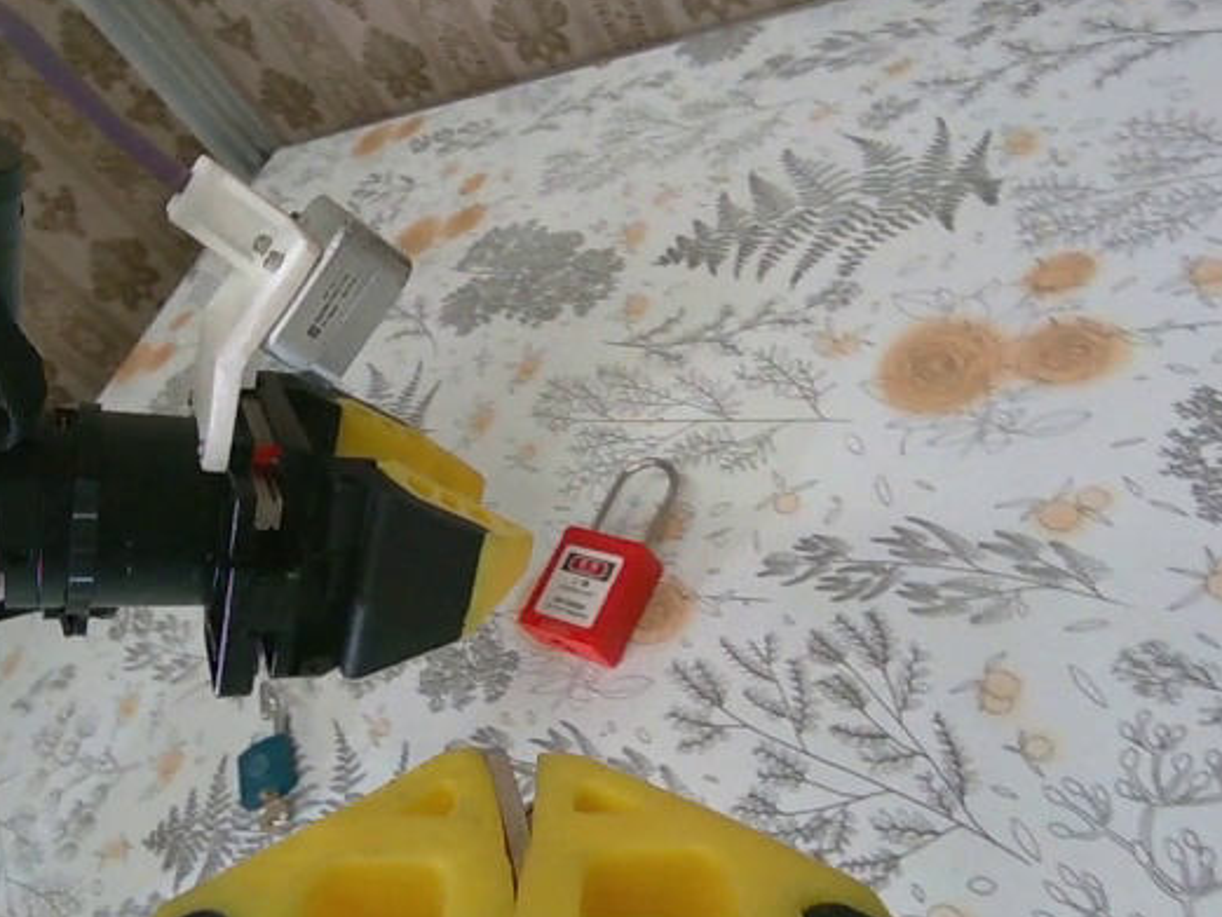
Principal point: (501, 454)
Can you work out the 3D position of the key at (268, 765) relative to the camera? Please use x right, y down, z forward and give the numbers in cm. (-10.0, 13.3, 39.1)
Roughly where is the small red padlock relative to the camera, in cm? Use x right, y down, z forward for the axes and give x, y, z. (3.6, 4.9, 34.3)
